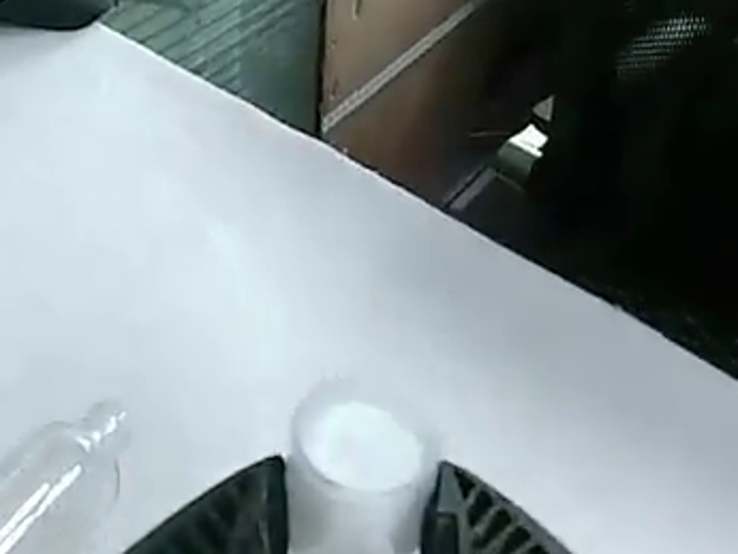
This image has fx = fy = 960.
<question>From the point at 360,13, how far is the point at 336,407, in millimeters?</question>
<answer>Close to 1038 mm.</answer>
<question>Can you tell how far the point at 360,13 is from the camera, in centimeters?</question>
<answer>Approximately 113.2 cm.</answer>
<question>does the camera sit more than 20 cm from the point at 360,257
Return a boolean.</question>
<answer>true</answer>
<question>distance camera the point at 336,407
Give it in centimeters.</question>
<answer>I'd estimate 14.3 cm.</answer>
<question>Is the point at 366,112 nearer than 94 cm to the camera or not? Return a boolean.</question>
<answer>false</answer>
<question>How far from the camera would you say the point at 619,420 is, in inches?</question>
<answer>Approximately 15.8 in.</answer>
